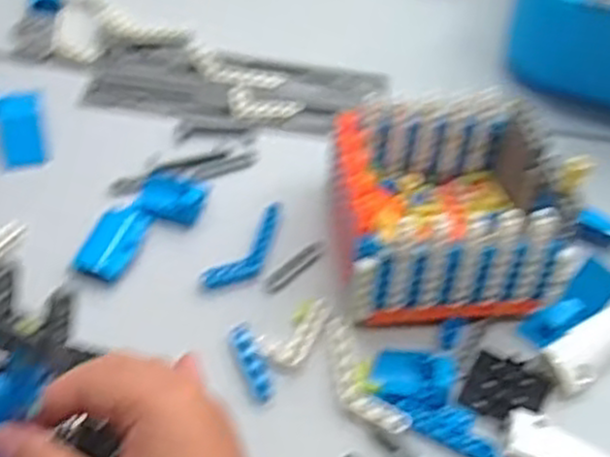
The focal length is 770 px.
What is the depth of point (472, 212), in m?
0.459
